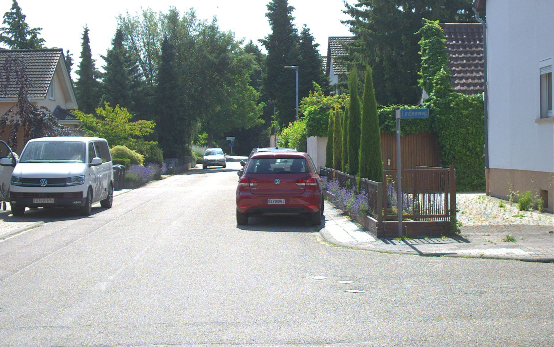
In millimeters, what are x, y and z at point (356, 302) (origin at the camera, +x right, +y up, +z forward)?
(822, -1325, 9952)

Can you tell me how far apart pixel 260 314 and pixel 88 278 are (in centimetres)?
369

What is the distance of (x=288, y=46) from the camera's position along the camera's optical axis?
233ft

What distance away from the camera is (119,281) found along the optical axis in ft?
38.3

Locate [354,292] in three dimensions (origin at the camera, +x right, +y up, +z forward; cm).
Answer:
(87, -133, 1081)

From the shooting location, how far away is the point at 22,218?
23.3 metres

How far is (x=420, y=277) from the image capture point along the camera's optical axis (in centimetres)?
1177

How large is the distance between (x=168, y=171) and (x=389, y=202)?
3372 centimetres

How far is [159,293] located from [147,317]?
5.10 ft

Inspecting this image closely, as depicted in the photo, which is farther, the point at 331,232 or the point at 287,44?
the point at 287,44

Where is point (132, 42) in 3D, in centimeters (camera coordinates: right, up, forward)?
(-930, 822, 6433)

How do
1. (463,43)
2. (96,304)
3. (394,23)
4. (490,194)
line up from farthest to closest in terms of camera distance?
(394,23) > (463,43) > (490,194) > (96,304)

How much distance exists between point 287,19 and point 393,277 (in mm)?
60362

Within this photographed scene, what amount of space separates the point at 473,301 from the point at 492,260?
4085 millimetres

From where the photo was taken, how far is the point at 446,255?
568 inches

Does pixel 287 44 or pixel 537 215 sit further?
pixel 287 44

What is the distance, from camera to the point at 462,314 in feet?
29.9

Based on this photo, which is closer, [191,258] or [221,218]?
[191,258]

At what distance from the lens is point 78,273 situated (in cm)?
1273

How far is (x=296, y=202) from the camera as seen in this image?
19637mm

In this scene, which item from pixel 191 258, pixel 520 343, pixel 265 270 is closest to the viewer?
pixel 520 343

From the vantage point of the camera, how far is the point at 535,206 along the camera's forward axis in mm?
21365

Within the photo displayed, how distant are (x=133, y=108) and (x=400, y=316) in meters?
45.4
